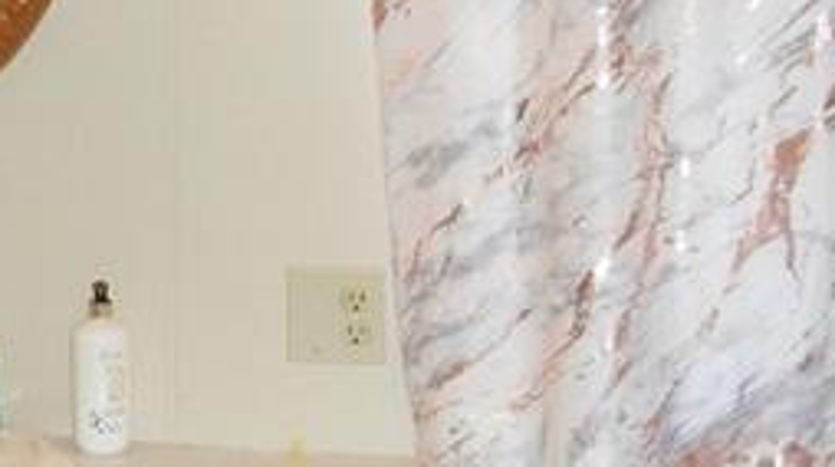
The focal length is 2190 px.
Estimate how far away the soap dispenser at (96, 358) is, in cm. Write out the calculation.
Edge pixels: (101, 279), (100, 459)
Physical size ≈ 21.2 cm
Size in pixels = √((101 - 100)² + (459 - 279)²) = 180 px
Depth = focal length × physical size / size in pixels = 2190 × 21.2 / 180 = 257.9 cm
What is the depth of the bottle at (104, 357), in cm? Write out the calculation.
Edge pixels: (100, 279), (100, 459)
Physical size ≈ 21.2 cm
Size in pixels = 459 - 279 = 180 px
Depth = focal length × physical size / size in pixels = 2190 × 21.2 / 180 = 257.9 cm
